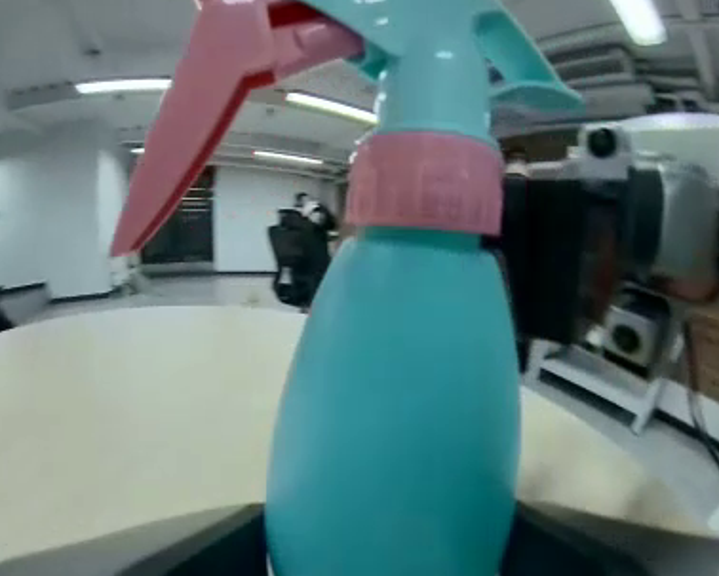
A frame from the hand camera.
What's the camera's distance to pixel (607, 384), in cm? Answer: Roughly 177.0 centimeters.
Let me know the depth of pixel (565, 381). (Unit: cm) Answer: Maybe 217.6 centimeters.
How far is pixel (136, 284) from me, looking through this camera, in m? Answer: Its depth is about 4.407 meters.
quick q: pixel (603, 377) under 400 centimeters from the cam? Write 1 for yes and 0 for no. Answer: 1
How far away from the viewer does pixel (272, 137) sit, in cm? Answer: Approximately 530.6 centimeters.
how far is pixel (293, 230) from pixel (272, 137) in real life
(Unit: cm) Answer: The distance is about 379.7 centimeters.
